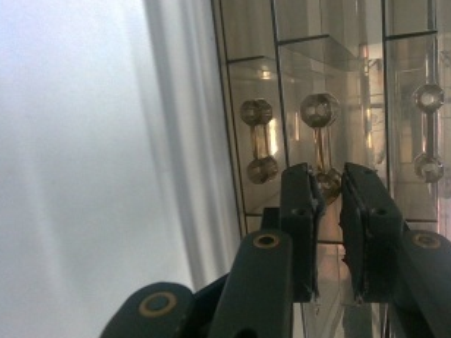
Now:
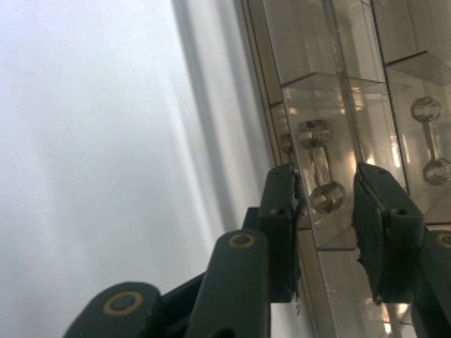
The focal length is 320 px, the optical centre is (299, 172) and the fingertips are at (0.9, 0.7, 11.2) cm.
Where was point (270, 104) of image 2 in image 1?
[227, 59]
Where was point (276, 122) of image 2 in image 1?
[232, 83]
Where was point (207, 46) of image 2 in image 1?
out of view
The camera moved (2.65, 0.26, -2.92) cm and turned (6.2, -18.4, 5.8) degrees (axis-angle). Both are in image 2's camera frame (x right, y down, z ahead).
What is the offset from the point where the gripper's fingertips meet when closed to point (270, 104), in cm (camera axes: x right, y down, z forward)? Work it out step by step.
Same point in image 1: (227, 59)
Lens distortion: small
Without the rotation = (227, 59) rotated by (-6.2, 18.4, -5.8) degrees = (323, 101)
Parallax in x = 323 - 270 = 53 px
Pixels from centre = 323 - 299 = 24 px
Depth = (focal length · move right - pixels from centre · move ahead) / parallax = (320 · 2.65 - 24 · (-2.92)) / 53 = (848 - (-70.08)) / 53 = 918.08 / 53 = 17.3 cm
Right of the camera = (x - centre x) · depth / focal length = (270 - 299) · 17.3 / 320 = -1.6 cm
Down from the camera = (y - centre y) · depth / focal length = (104 - 172) · 17.3 / 320 = -3.7 cm
From the fingertips = (right, down, depth) - fingertips = (-1.6, -3.7, 17.3) - (0.9, 0.7, 11.2) = (-2.5, -4.4, 6.1) cm
Would closing now pinch that exact spot? no
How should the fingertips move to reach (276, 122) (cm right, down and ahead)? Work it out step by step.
Same point in image 1: (232, 83)
Lens distortion: small
Without the rotation = (232, 83) rotated by (-6.2, 18.4, -5.8) degrees = (330, 123)
Parallax in x = 330 - 276 = 54 px
Pixels from centre = 330 - 299 = 31 px
Depth = (focal length · move right - pixels from centre · move ahead) / parallax = (320 · 2.65 - 31 · (-2.92)) / 54 = (848 - (-90.52)) / 54 = 938.52 / 54 = 17.4 cm
Right of the camera = (x - centre x) · depth / focal length = (276 - 299) · 17.4 / 320 = -1.3 cm
Down from the camera = (y - centre y) · depth / focal length = (122 - 172) · 17.4 / 320 = -2.7 cm
From the fingertips = (right, down, depth) - fingertips = (-1.3, -2.7, 17.4) - (0.9, 0.7, 11.2) = (-2.2, -3.4, 6.2) cm
Would closing now pinch that exact spot? no
